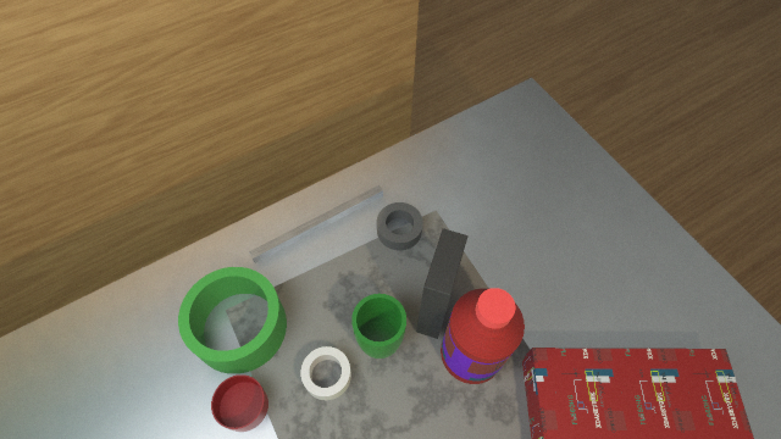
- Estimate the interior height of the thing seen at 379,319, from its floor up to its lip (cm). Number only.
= 5.6
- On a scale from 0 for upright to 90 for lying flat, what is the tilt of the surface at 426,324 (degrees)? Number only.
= 0
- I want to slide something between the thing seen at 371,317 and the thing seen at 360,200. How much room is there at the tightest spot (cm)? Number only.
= 12.3
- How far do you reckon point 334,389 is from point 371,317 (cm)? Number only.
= 8.2
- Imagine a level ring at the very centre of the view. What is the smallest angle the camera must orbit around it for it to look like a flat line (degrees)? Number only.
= 61
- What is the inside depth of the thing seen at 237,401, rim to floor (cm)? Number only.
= 2.2
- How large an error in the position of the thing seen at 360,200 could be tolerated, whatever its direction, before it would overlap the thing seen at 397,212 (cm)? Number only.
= 2.4
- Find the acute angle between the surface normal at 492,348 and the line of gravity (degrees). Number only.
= 55
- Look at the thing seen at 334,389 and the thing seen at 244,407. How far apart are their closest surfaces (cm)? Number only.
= 3.6
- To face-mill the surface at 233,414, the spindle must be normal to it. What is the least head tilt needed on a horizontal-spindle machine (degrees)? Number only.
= 90
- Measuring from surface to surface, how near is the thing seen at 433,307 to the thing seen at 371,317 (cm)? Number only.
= 1.2
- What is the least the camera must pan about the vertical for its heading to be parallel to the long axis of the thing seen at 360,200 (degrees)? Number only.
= 57
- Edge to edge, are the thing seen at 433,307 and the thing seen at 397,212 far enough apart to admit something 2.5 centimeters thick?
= Yes
